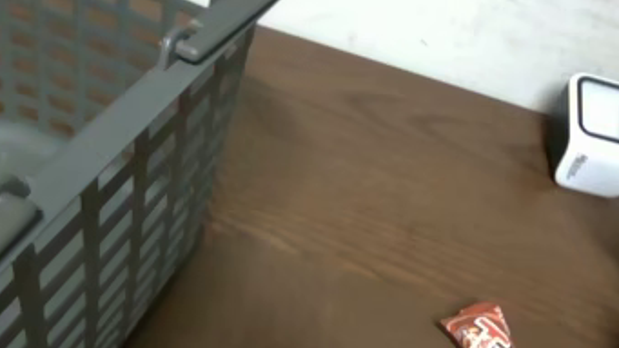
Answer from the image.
Estimate the distance from the camera to the spot at (x=398, y=294). Answer: I'd estimate 509 mm.
what depth is the spot at (x=605, y=287) at Answer: Somewhere near 565 mm.
Does the spot at (x=64, y=165) or the spot at (x=601, y=327) sit farther from the camera? Answer: The spot at (x=601, y=327) is more distant.
Depth to the spot at (x=442, y=296), please. Answer: Somewhere near 517 mm.
Figure out whether the spot at (x=29, y=46) or the spot at (x=327, y=183) is nearer the camera. Answer: Going with the spot at (x=29, y=46).
In three-dimensional space, how far apart are the spot at (x=64, y=165) and the spot at (x=601, y=327)? Answer: I'd say 510 mm.
